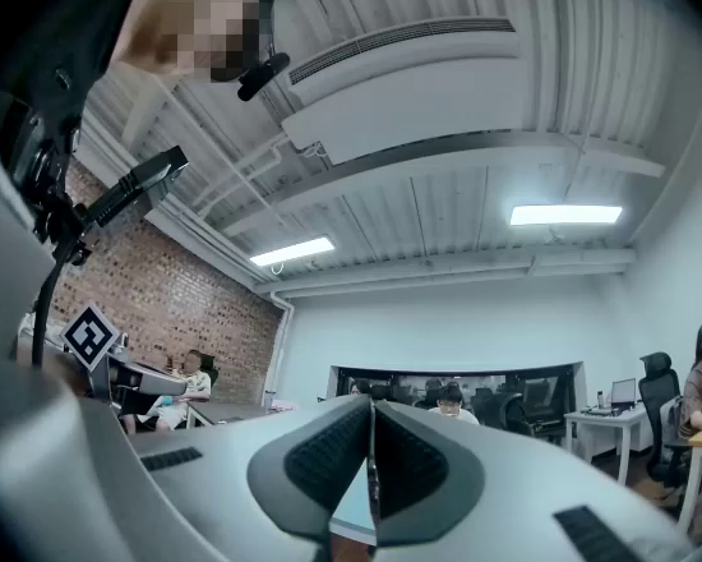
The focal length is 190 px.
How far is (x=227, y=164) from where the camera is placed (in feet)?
4.83

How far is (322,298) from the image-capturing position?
3.46 metres

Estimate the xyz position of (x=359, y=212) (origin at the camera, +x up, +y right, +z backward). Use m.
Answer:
(0.804, 0.089, -2.213)

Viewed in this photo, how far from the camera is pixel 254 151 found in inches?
54.61

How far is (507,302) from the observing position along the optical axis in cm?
209.5

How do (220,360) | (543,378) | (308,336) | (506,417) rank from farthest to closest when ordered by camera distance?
(308,336) → (220,360) → (543,378) → (506,417)

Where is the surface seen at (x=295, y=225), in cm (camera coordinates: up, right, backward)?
(73.3, -73.6, -249.6)

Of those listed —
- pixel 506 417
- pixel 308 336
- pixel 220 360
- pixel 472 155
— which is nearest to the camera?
pixel 506 417

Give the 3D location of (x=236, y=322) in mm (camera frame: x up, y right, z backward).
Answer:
(-623, -1799, -2794)

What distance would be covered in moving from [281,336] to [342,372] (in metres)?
1.21

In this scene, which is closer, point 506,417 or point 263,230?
point 506,417

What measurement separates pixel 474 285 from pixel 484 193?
1.31 meters

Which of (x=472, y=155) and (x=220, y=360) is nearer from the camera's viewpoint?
(x=472, y=155)

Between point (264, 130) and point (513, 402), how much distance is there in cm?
251.6

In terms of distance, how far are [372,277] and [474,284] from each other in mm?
1483

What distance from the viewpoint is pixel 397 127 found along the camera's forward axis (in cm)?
108.9

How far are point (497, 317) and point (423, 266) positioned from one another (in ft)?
4.11

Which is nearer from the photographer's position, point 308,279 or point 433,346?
point 433,346

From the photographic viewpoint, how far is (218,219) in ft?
8.07

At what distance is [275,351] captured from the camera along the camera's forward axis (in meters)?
3.06

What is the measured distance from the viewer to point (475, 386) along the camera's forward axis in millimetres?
1977

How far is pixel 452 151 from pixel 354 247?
1.78 metres

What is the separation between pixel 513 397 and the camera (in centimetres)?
54.1
